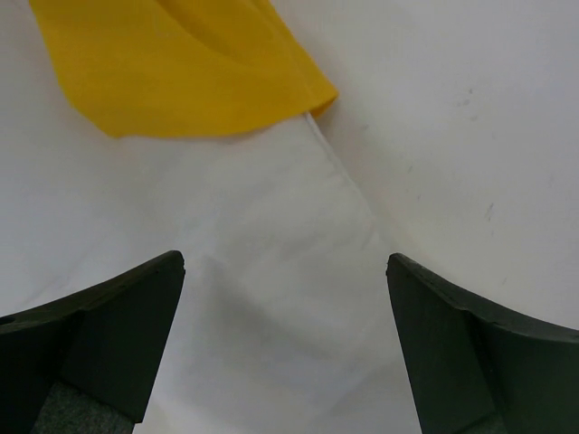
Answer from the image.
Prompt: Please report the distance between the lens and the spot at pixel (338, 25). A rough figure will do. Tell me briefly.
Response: Depth: 11 inches.

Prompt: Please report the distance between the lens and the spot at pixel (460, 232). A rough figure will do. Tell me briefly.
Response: Depth: 11 inches.

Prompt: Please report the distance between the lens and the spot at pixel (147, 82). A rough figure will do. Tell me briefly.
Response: Depth: 8 inches.

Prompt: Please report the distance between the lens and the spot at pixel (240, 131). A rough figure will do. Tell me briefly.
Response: Depth: 8 inches.

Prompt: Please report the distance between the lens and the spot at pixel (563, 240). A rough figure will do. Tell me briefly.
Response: Depth: 11 inches.

